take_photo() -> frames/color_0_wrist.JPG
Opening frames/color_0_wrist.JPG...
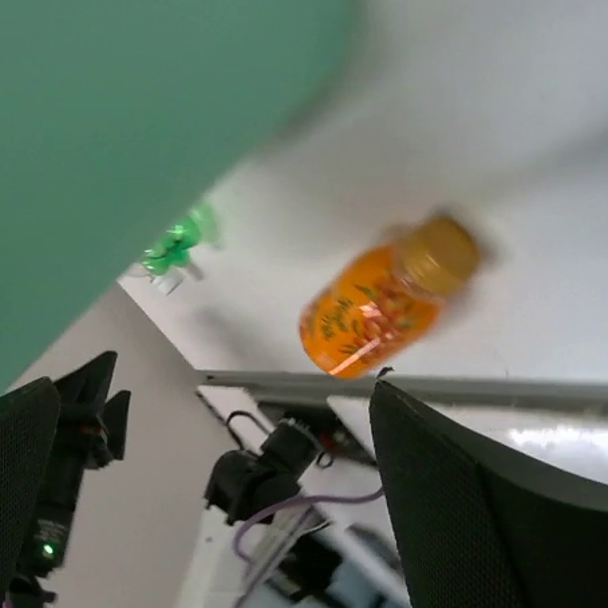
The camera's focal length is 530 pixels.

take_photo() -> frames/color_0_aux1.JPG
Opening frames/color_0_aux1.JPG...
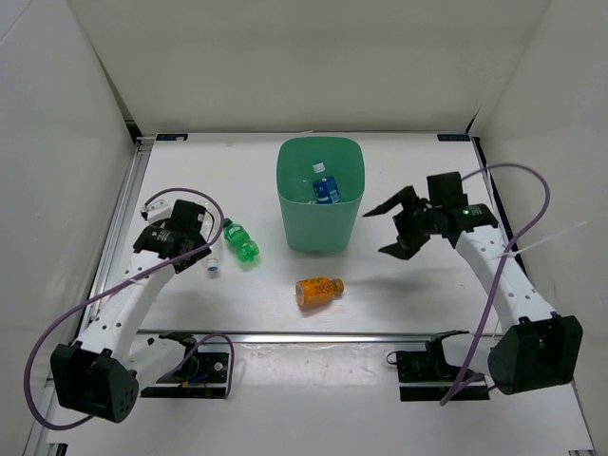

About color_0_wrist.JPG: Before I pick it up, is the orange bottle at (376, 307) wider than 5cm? Yes
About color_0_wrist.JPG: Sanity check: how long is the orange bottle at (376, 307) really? Looks like 12.4cm.
